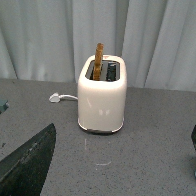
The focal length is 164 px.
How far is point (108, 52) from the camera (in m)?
0.639
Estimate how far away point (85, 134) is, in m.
0.467
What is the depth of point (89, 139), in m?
0.455
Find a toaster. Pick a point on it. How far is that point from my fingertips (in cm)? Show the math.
Where the fingertips would meet: at (124, 129), depth ≈ 10.2 cm
Toaster: at (101, 96), depth ≈ 39.2 cm
Forward = object depth - fingertip depth = 39.2 - 10.2 = 29.0 cm
Right of the fingertips ≈ -2.5 cm
Down from the fingertips ≈ -2.7 cm
Total distance = √(forward² + right² + down²) = √(29.0² + (-2.5)² + (-2.7)²) = 29.2 cm
